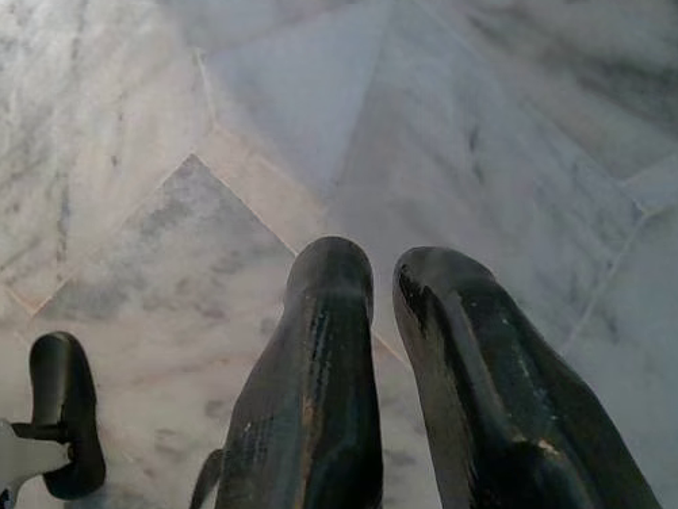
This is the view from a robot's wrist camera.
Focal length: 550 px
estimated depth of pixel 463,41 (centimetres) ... 65
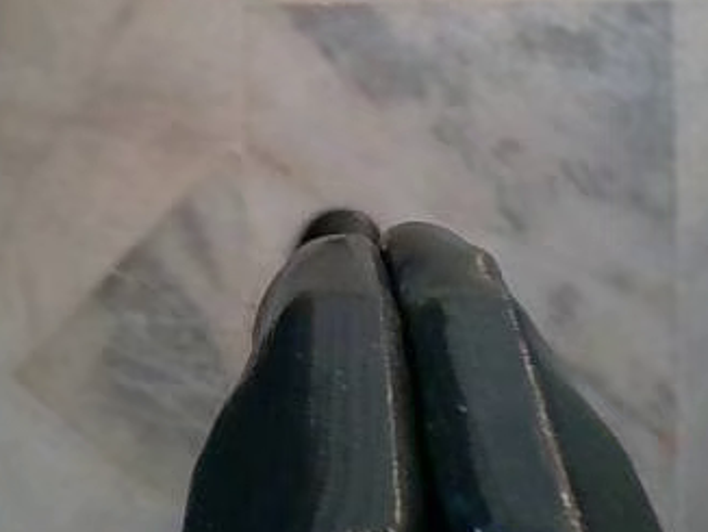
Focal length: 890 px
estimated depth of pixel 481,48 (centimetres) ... 63
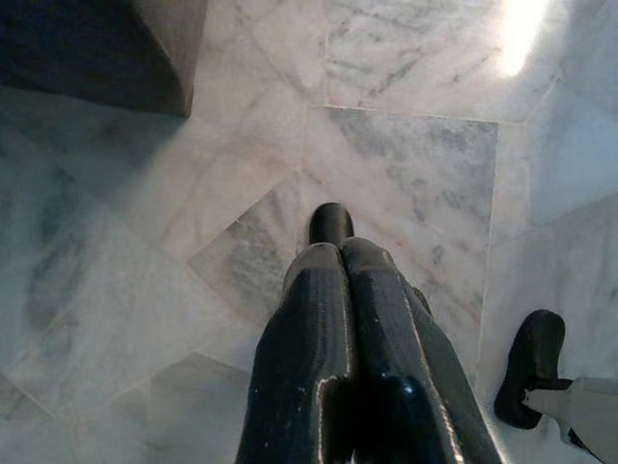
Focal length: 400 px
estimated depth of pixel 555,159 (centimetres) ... 64
